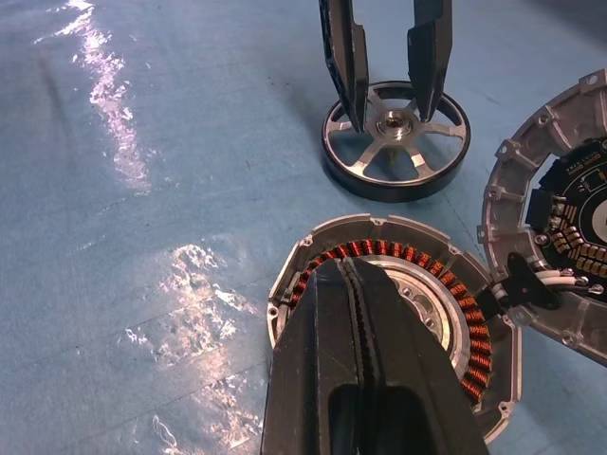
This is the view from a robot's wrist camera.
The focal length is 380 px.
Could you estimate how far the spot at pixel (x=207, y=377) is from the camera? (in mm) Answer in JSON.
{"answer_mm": 147}
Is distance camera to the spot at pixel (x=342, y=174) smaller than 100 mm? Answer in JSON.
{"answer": false}
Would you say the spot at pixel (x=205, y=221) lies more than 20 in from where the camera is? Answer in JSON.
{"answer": false}
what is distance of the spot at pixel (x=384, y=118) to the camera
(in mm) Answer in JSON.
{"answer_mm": 226}
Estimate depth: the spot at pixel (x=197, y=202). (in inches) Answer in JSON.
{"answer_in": 7.8}
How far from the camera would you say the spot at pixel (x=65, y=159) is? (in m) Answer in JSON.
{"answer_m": 0.207}
